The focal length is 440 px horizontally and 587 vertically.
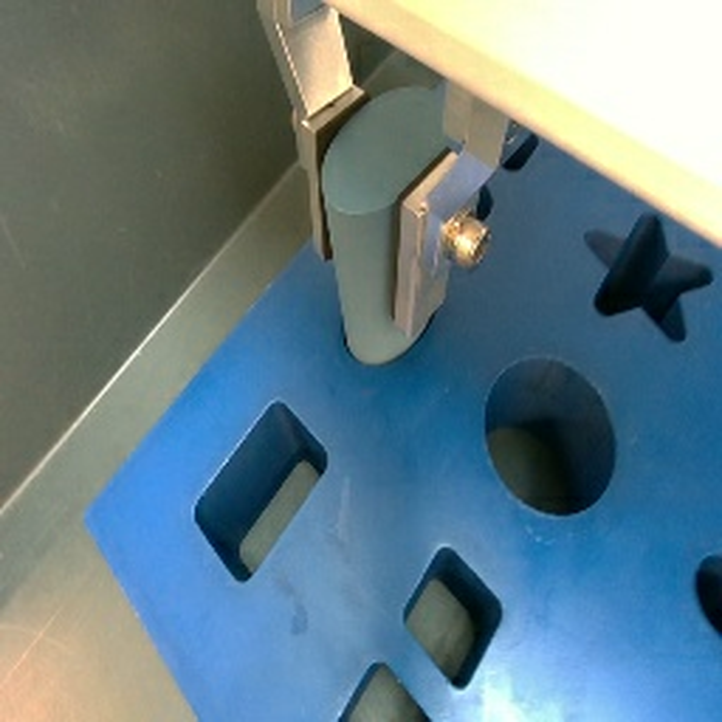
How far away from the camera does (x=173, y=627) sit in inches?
5.41

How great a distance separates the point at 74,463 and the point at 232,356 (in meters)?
0.109

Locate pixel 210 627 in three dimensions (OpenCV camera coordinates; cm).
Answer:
(-4.5, 6.3, 13.7)

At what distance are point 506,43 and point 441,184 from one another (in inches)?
1.47

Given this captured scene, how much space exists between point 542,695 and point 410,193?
0.361ft

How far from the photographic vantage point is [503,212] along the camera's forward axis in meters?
0.185

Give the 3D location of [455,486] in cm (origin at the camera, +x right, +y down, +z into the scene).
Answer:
(3.4, 3.1, 14.6)

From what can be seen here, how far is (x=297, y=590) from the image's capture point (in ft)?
0.454

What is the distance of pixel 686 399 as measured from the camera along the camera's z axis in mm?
149

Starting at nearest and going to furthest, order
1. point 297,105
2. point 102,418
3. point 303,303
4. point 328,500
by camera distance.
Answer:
point 297,105, point 328,500, point 303,303, point 102,418

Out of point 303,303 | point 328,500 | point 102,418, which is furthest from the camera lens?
point 102,418

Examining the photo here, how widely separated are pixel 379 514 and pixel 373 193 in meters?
0.077

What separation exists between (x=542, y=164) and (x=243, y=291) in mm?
159

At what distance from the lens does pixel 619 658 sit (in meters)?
0.124

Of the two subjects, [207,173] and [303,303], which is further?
[207,173]

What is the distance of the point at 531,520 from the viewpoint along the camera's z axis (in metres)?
0.140

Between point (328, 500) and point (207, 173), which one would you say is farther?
point (207, 173)

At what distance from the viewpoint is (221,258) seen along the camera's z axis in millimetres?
258

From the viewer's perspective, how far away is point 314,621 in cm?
13.5

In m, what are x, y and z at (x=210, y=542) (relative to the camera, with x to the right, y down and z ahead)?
(-0.048, 0.046, 0.148)

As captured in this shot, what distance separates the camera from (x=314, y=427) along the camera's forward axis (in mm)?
158

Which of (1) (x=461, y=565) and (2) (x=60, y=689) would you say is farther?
(2) (x=60, y=689)

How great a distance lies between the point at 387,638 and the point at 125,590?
0.086 metres
